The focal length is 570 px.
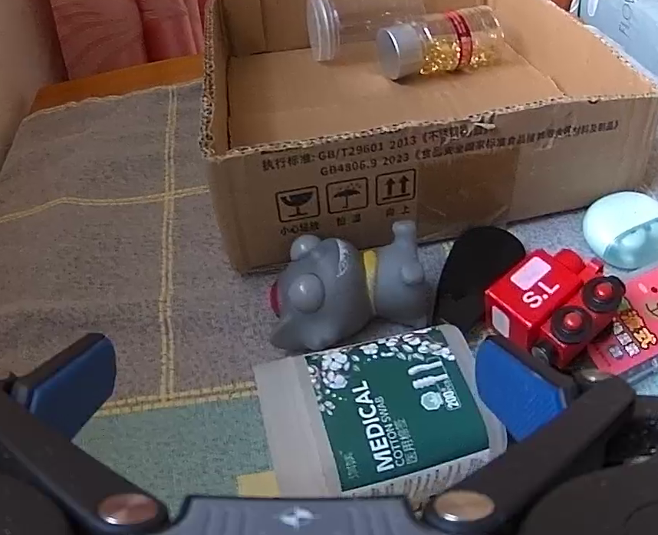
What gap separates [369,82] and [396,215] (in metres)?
0.165

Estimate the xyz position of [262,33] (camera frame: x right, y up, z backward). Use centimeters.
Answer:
(-5.4, 19.2, -44.3)

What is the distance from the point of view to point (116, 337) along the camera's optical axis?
276 millimetres

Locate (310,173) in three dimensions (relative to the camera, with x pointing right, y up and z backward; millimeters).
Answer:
(-8, 42, -258)

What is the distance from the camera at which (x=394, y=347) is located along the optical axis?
218mm

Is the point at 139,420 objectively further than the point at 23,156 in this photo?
No

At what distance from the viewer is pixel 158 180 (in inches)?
14.25

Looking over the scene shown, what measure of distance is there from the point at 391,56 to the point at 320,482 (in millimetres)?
307

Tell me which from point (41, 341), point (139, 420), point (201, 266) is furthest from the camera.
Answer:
point (201, 266)

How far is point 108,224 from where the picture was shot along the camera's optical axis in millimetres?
331

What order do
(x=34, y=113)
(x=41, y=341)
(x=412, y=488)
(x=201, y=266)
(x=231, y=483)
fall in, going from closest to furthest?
(x=412, y=488) → (x=231, y=483) → (x=41, y=341) → (x=201, y=266) → (x=34, y=113)

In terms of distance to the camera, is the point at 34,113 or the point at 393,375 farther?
the point at 34,113

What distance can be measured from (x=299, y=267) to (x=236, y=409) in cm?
7.0

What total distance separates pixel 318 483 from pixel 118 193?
247 mm

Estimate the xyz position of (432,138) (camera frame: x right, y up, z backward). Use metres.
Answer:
(0.048, 0.059, -0.258)

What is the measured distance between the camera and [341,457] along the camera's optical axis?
0.612 ft

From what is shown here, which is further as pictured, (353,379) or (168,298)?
(168,298)

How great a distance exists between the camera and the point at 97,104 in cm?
43.0

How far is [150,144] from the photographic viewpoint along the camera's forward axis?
38.8 centimetres

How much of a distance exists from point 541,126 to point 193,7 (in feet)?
1.533

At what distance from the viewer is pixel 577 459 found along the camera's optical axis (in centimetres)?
7.5

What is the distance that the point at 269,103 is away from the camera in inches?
15.55

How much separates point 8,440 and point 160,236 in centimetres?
26.3
